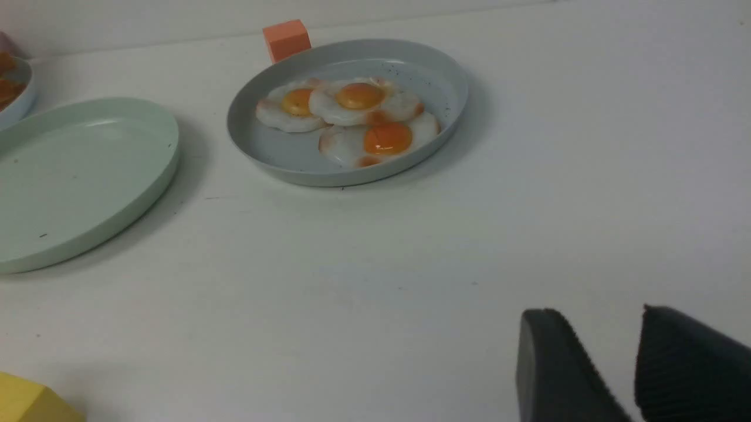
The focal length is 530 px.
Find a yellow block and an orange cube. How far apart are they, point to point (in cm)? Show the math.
Yellow block: at (29, 401), depth ~ 24.5 cm
Orange cube: at (286, 39), depth ~ 50.2 cm
Gap across the image ~ 26.2 cm
Depth gap = 50.2 - 24.5 = 25.7 cm
Straight-line distance = sqrt(gap across the image**2 + depth gap**2) = sqrt(26.2**2 + 25.7**2) = 36.7 cm
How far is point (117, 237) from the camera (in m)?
0.380
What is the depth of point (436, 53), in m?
0.481
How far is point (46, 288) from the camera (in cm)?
35.1
